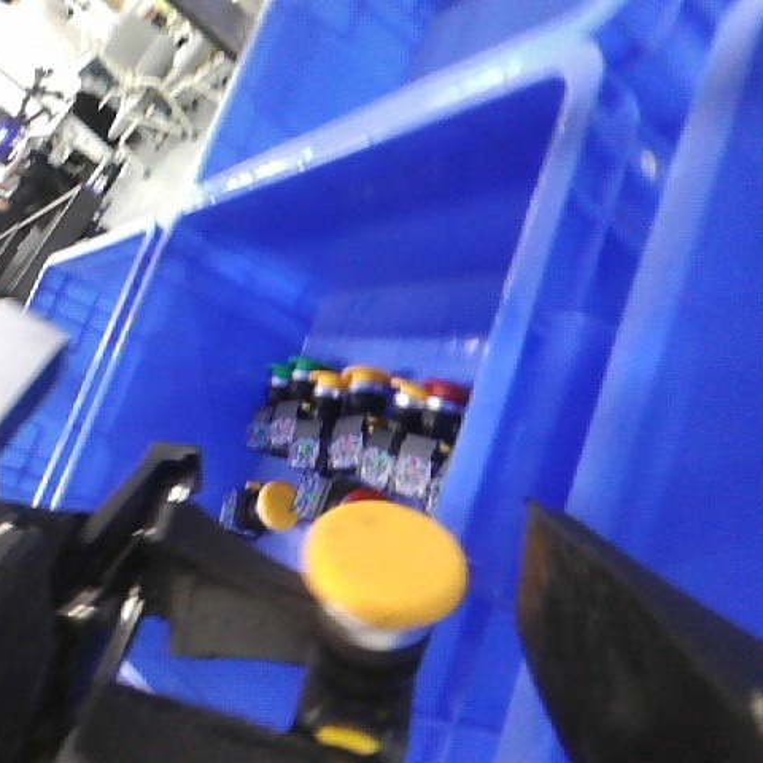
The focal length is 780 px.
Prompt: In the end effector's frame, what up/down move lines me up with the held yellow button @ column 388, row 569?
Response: Shift 2.1 cm down.

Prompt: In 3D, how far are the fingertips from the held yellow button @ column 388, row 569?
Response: The gap is 4.3 cm.

